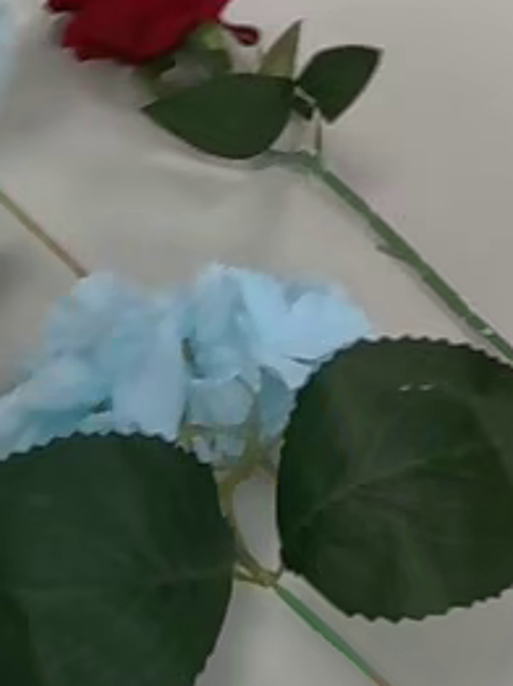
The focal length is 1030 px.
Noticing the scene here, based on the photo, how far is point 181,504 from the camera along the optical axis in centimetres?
31.5

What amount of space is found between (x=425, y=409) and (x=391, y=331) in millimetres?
139

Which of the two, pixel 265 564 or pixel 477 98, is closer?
pixel 265 564

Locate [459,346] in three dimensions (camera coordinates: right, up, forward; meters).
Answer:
(0.065, -0.001, 0.330)

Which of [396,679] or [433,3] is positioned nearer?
[396,679]

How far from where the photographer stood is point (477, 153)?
540 mm

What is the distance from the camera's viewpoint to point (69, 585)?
30.0 cm

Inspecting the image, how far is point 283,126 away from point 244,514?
0.174m

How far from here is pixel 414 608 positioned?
29.7 cm

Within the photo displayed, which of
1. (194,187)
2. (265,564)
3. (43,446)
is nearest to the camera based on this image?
(43,446)

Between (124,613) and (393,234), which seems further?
(393,234)

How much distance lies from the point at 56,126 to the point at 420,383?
0.203 m

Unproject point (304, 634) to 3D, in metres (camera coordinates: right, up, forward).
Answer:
(0.018, -0.104, 0.386)

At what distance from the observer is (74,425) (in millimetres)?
304

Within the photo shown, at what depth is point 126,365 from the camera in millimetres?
305

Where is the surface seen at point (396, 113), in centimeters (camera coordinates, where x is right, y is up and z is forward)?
(7.3, 12.0, 52.7)

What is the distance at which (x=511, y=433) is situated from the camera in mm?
322

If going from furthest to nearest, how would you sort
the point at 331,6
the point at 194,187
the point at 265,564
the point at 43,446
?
the point at 331,6
the point at 194,187
the point at 265,564
the point at 43,446

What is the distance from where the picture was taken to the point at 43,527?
11.66 inches

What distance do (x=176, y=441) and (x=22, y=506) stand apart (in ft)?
0.158

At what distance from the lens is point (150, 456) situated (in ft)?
1.006

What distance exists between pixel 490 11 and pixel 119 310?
39.3 cm

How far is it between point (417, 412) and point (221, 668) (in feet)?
0.382
